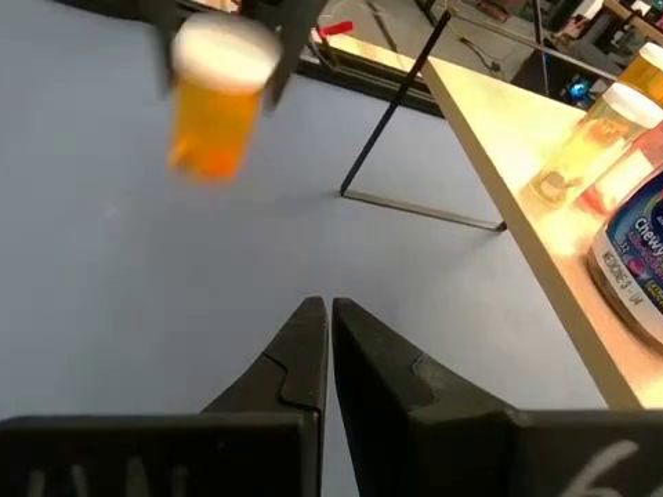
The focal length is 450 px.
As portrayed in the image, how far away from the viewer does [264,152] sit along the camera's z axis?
43.0cm

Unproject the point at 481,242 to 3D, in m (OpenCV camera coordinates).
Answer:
(0.154, -0.007, 0.481)

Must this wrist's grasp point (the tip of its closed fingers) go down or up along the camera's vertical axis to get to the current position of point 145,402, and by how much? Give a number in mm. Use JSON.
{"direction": "down", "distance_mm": 65}

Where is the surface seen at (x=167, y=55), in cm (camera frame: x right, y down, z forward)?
(-7.1, -8.3, 18.8)

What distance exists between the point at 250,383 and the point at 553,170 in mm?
233

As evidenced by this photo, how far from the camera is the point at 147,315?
0.270 m

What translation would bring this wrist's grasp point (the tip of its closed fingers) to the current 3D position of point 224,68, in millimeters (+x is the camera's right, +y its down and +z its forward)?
(-46, -94, 76)

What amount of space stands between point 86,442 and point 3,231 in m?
0.298

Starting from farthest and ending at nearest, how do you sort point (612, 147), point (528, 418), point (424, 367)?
point (612, 147), point (424, 367), point (528, 418)

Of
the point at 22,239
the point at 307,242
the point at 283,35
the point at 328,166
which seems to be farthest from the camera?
the point at 328,166

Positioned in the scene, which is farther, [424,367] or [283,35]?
[283,35]

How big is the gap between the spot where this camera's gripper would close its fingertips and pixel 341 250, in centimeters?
27.4

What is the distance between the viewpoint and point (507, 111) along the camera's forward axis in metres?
0.328

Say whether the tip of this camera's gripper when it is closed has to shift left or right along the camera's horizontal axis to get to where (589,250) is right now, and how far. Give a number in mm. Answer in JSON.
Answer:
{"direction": "right", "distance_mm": 122}

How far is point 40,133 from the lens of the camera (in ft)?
1.073

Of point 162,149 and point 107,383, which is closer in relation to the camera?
point 107,383

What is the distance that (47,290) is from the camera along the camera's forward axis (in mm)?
252

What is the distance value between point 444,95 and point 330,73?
29.9cm

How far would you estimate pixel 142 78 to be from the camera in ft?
1.408

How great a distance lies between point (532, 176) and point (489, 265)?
20.0 cm

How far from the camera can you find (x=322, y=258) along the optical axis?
367 mm

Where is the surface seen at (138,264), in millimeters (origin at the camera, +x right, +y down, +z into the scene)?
(-128, 10, 291)

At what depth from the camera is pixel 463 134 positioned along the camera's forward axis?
289mm

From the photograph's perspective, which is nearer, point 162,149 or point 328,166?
point 162,149

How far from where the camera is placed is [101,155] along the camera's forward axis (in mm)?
339

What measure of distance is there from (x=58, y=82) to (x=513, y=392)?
0.458m

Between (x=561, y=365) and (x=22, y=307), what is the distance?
1.350ft
